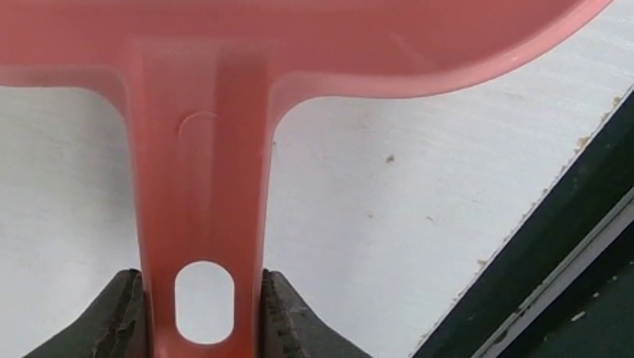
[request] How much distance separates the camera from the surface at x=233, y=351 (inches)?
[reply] About 5.1 in
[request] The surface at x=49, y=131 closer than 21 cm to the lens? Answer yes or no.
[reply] Yes
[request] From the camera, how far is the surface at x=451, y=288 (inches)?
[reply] About 7.5 in
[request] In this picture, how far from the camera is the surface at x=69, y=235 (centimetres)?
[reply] About 18.0 cm
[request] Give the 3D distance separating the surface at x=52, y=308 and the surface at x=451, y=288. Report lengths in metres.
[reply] About 0.132 m
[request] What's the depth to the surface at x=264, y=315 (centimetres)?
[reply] About 12.4 cm
